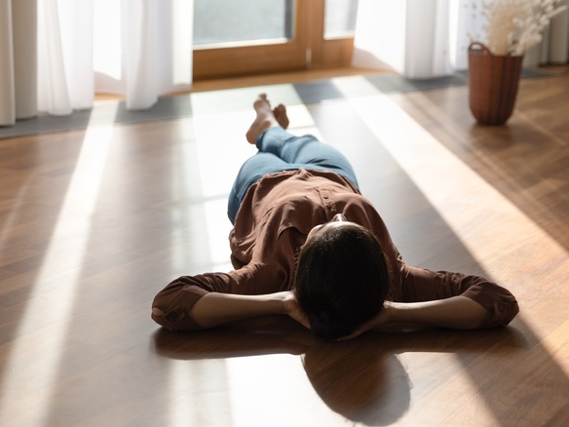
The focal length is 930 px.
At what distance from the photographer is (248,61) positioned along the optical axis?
478 cm

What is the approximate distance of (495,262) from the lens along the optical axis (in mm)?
2343

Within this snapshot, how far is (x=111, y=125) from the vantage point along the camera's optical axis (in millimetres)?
3653

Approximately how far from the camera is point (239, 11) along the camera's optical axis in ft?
15.3

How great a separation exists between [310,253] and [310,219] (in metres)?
0.26

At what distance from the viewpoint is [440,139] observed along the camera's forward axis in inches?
143

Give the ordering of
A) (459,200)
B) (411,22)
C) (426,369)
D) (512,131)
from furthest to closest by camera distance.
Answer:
(411,22), (512,131), (459,200), (426,369)

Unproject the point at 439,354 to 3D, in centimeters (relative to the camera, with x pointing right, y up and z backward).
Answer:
(31, -28, -184)

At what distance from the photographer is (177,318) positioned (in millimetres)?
1864

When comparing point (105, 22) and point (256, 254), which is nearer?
point (256, 254)

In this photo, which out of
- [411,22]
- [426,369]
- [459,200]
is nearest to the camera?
[426,369]

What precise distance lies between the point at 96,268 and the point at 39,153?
1104mm

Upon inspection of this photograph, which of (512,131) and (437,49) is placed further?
(437,49)

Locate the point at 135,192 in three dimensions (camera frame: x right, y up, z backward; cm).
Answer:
(-45, 6, -285)

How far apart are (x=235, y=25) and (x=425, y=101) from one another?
1.07 metres

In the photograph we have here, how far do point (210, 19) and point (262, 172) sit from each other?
2384mm

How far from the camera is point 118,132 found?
11.7ft

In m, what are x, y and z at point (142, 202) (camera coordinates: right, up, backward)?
(-0.42, 0.03, -2.76)

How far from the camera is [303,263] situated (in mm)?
1788

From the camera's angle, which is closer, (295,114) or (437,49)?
(295,114)

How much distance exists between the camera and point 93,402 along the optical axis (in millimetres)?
1637

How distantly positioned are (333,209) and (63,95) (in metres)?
2.03

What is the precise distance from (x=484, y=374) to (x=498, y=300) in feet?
0.67
